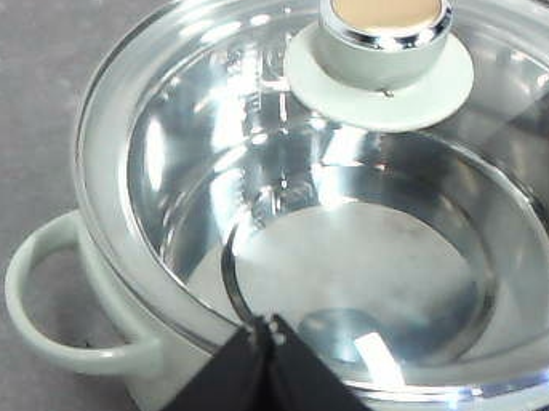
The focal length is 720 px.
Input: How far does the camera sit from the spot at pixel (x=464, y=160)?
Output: Approximately 37.4 cm
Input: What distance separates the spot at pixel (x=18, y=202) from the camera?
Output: Approximately 45.4 cm
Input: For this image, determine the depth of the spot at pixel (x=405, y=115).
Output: Approximately 25.1 cm
